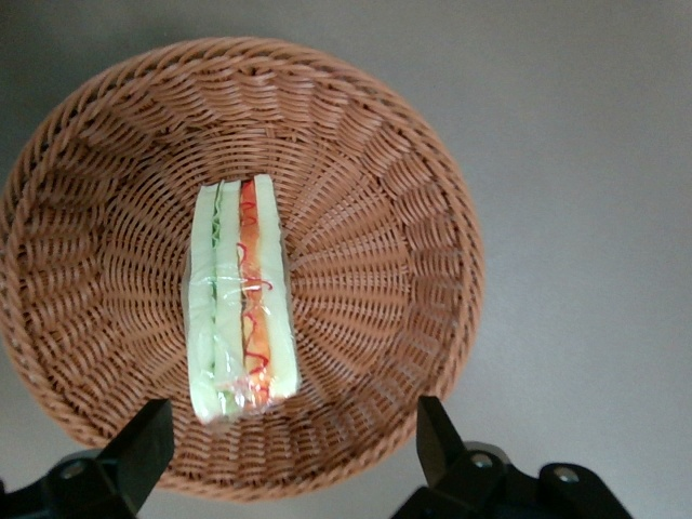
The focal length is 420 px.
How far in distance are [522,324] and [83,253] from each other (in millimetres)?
324

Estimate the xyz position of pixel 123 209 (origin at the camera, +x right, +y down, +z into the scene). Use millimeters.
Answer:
(-149, -37, 276)

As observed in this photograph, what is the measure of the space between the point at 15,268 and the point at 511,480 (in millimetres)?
269

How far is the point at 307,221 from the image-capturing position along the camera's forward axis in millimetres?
288

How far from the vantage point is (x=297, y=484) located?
287mm

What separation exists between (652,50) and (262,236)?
0.304m

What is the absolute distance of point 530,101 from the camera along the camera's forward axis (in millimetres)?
298

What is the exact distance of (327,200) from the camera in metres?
0.286

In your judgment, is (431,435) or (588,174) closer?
(431,435)

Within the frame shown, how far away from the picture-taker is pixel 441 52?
0.285 meters

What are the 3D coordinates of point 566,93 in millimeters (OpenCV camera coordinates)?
(156, -123, 299)

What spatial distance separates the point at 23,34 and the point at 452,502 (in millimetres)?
344

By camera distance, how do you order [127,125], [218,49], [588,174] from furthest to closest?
[588,174]
[127,125]
[218,49]

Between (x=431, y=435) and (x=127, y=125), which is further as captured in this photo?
(x=127, y=125)

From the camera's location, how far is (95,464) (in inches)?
4.31

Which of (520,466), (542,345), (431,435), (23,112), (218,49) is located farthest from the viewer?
(520,466)

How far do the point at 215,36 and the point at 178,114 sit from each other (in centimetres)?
6.2

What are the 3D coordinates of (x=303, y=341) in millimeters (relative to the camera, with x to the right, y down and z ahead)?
(-33, 55, 303)

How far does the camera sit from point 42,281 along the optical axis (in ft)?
0.828

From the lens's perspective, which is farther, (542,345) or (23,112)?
(542,345)

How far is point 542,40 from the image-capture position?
289 millimetres

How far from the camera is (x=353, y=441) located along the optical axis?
0.974 ft

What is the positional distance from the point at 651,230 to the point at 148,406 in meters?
0.366
